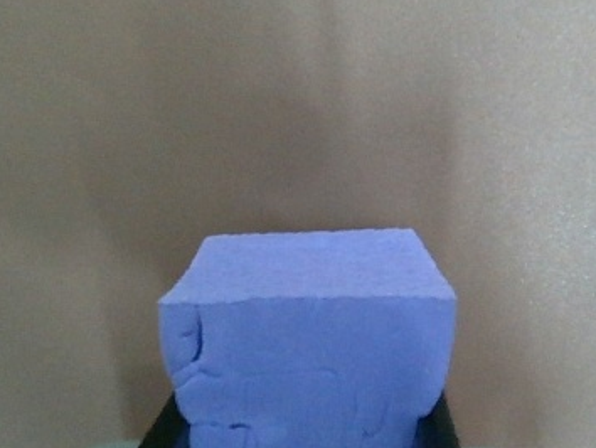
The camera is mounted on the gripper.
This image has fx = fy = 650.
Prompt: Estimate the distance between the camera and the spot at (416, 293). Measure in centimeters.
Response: 13.0 cm.

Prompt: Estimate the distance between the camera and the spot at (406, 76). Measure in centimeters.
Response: 17.5 cm.

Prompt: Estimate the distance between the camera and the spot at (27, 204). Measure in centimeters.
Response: 20.2 cm.

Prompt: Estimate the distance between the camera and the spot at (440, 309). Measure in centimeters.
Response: 12.9 cm.

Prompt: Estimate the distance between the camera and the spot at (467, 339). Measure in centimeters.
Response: 19.5 cm.

